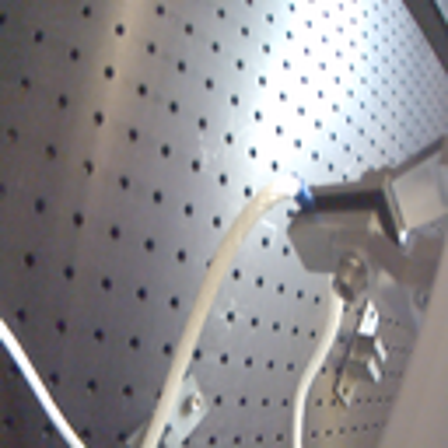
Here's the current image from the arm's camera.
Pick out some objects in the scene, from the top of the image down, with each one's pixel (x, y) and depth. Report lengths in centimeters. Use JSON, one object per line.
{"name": "white cable", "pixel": [8, 341], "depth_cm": 17.4}
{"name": "metal bracket", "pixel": [365, 358], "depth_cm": 35.4}
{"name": "metal bracket", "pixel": [190, 407], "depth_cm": 24.3}

